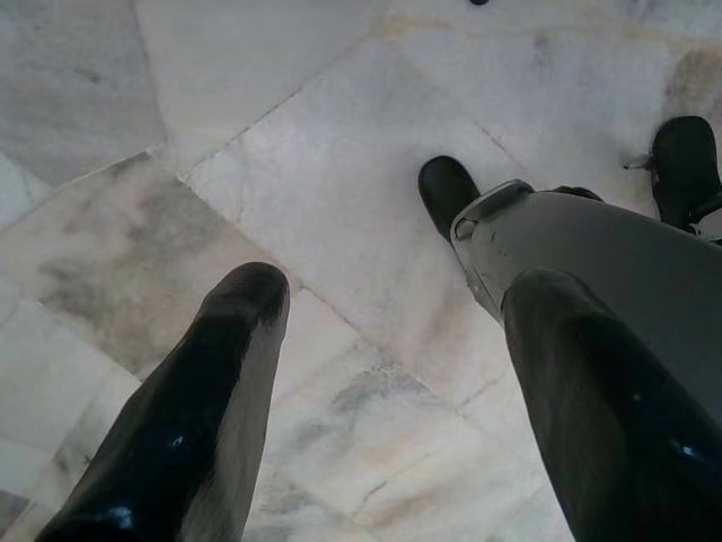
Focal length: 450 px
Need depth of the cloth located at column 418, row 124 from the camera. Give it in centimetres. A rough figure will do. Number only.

Cloth not visible

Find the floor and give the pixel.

column 315, row 168

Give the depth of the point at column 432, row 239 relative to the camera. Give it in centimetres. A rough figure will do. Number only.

61

